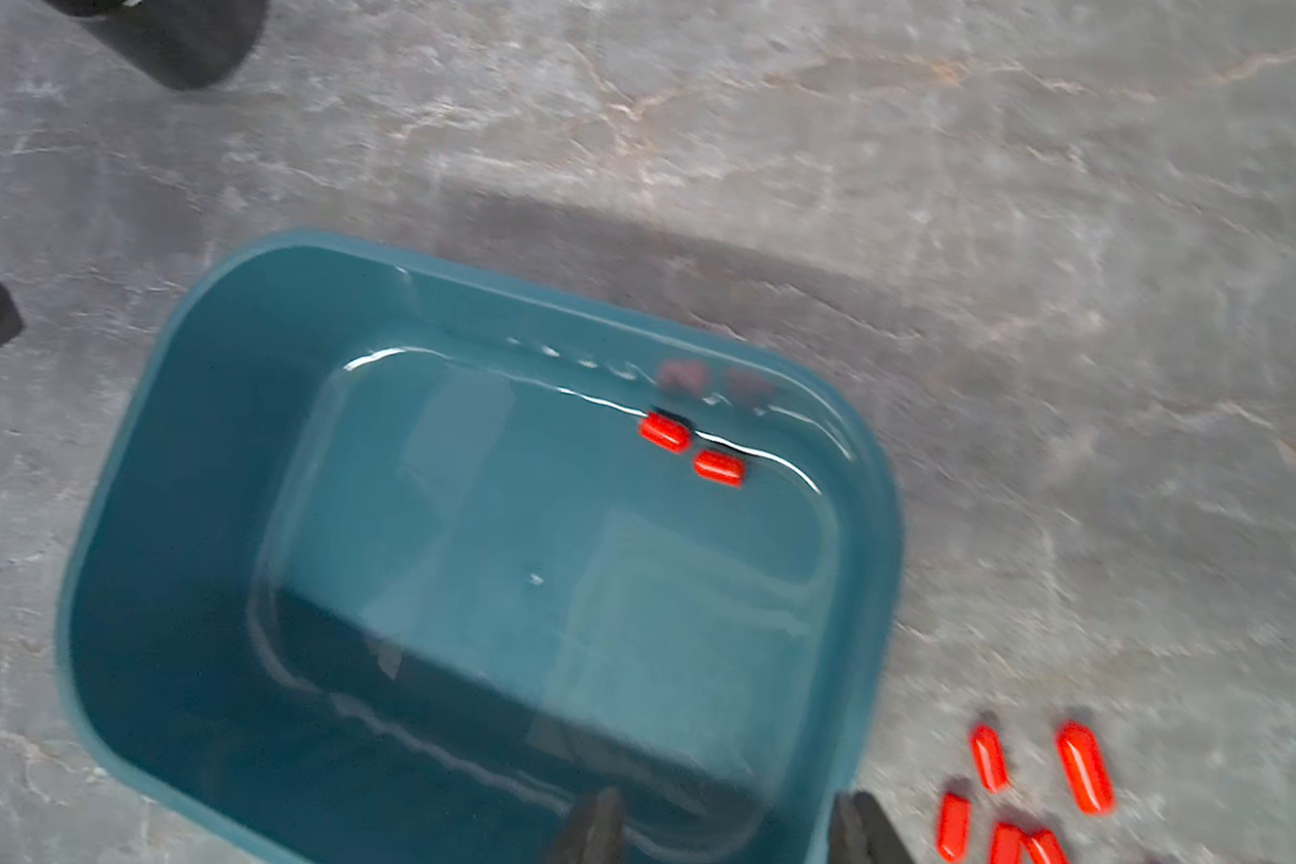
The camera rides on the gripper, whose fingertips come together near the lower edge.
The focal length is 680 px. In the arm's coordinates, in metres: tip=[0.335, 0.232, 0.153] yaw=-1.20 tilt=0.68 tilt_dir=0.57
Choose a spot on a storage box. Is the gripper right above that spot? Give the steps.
Storage box: at (148, 495)
Spot straight below the gripper: (785, 701)
Offset right in the image ≈ -0.206 m
Offset up in the image ≈ 0.061 m
Image right, in the arm's axes = (cos(yaw), sin(yaw)) = (cos(-1.20), sin(-1.20)) = (0.362, -0.932)
Image up, in the arm's axes = (-sin(yaw), cos(yaw)) = (0.932, 0.362)
Move = offset right · image right + offset up · image up = -0.206 · (0.362, -0.932) + 0.061 · (0.932, 0.362) = (-0.018, 0.214) m
Goal = tip + move = (0.335, 0.232) + (-0.018, 0.214) = (0.317, 0.446) m
Length of the move = √((-0.018)² + 0.214²) = 0.215 m
Lined up (within 0.02 m)? 0.215 ≥ 0.02, so no
